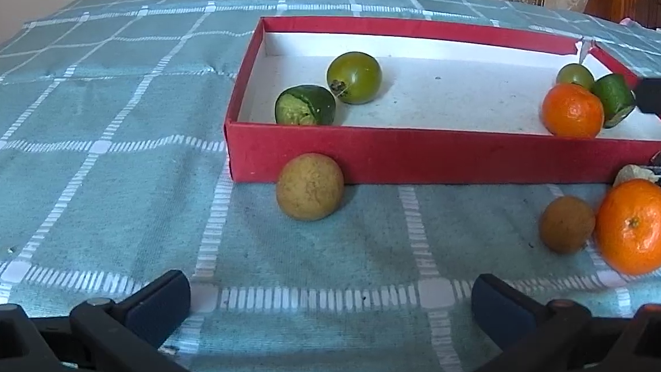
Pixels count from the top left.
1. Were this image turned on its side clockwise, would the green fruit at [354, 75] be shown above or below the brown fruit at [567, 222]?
above
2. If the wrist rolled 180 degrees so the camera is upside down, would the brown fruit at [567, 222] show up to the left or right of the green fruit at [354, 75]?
left
